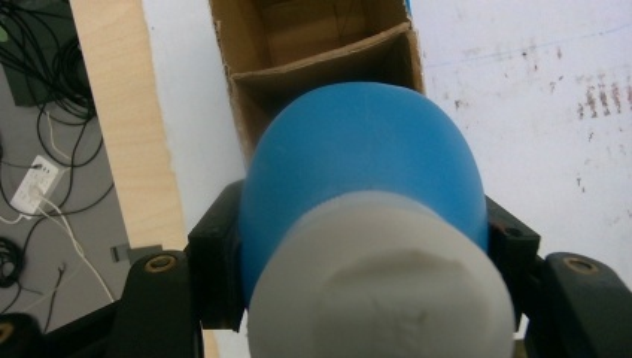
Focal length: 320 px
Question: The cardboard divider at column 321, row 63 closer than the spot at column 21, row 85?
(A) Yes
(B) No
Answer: (A) Yes

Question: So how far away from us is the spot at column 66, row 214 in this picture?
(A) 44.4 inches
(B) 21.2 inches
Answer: (A) 44.4 inches

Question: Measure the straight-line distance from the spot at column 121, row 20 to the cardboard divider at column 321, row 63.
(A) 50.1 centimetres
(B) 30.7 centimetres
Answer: (B) 30.7 centimetres

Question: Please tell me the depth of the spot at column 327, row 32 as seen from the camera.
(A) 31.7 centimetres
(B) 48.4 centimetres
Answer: (A) 31.7 centimetres

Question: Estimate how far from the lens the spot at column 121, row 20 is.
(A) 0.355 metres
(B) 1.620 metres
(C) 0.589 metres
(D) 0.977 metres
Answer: (A) 0.355 metres

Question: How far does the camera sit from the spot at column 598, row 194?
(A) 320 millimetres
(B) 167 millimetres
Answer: (A) 320 millimetres

